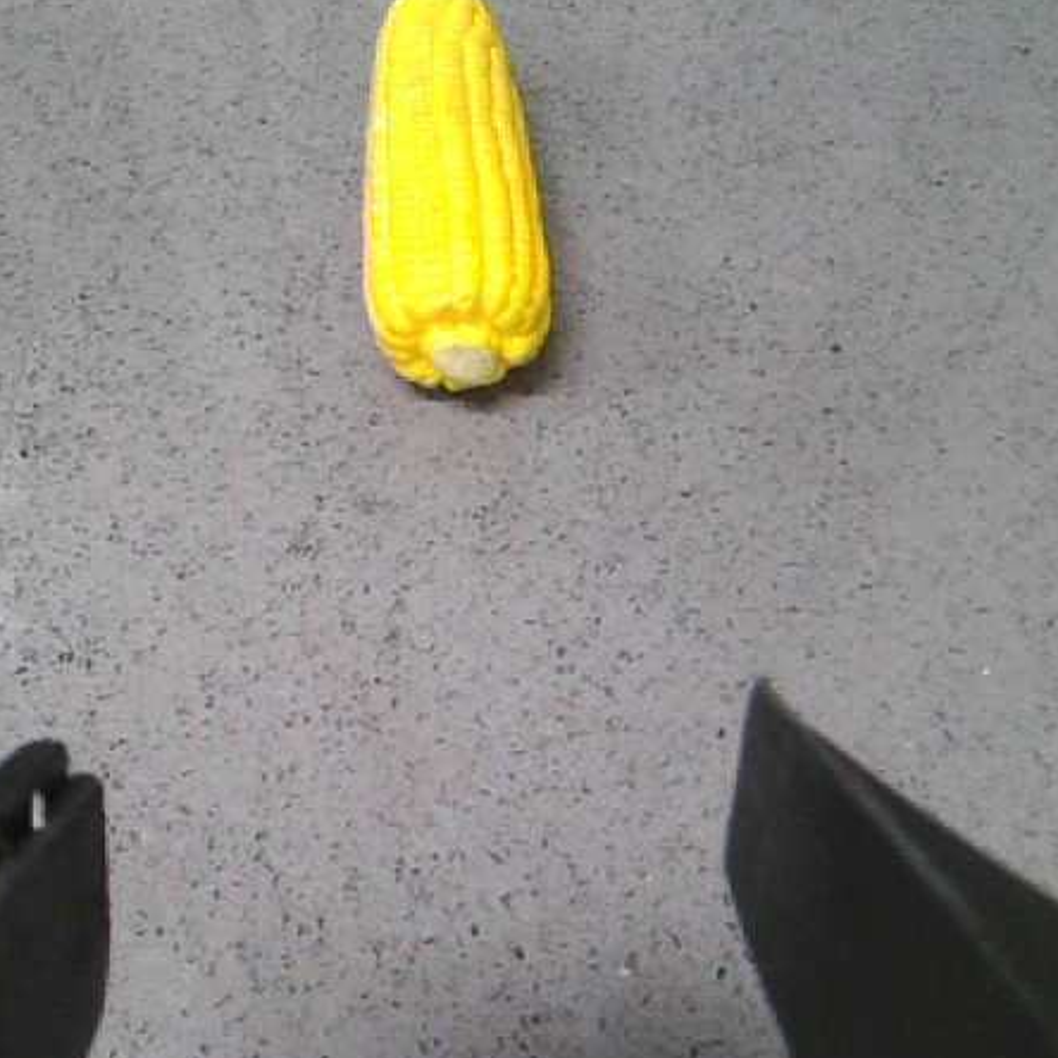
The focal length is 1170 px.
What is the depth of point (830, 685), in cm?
28.5
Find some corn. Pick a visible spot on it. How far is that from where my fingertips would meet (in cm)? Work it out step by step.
Where the fingertips would meet: pixel (417, 816), depth: about 11.7 cm
Corn: pixel (456, 253), depth: about 31.0 cm
Ahead = object depth - fingertip depth = 31.0 - 11.7 = 19.3 cm
Right of the fingertips: about 1.5 cm
Down from the fingertips: about -9.6 cm
Total distance = sqrt(ahead^2 + right^2 + down^2) = sqrt(19.3^2 + 1.5^2 + (-9.6)^2) = 21.6 cm
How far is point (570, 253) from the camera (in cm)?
37.3
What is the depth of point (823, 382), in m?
0.340
